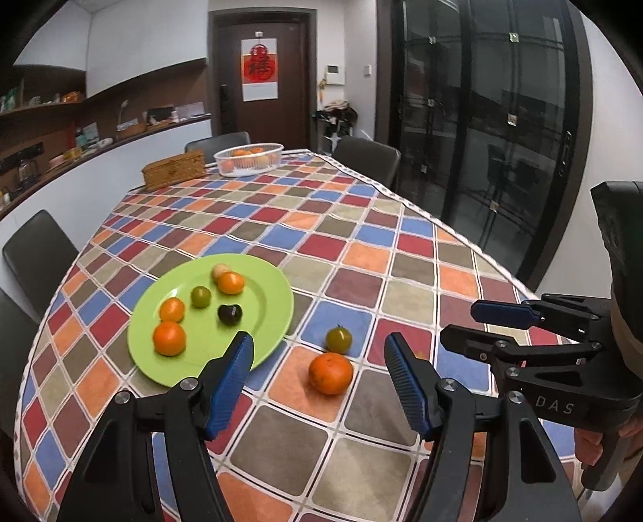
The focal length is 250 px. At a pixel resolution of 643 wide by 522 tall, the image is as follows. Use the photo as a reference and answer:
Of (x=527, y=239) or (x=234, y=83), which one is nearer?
(x=527, y=239)

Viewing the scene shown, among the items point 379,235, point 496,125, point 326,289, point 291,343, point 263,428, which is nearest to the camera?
point 263,428

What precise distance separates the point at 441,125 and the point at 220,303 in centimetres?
166.8

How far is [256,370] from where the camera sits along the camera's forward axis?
0.765 ft

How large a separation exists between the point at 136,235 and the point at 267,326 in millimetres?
464

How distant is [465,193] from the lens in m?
1.24

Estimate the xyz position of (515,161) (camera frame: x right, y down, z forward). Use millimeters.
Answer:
(999, -568, 861)

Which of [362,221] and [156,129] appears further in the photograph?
[156,129]

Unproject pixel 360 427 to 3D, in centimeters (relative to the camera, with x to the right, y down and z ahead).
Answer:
(3.7, 13.6, 18.6)

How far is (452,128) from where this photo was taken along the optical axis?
3.861ft

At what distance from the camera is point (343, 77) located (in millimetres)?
1805

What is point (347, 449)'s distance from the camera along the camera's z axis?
170 millimetres

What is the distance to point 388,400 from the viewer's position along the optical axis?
20.5 cm

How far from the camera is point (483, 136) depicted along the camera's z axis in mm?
979

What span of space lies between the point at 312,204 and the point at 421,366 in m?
0.51

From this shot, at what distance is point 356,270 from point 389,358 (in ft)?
0.84

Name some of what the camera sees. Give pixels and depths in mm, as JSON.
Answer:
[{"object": "green plate", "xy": [265, 317], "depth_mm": 275}, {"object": "woven box", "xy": [173, 169], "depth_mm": 752}, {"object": "green tomato", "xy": [338, 338], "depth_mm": 242}]

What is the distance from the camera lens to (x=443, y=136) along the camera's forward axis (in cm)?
127.7
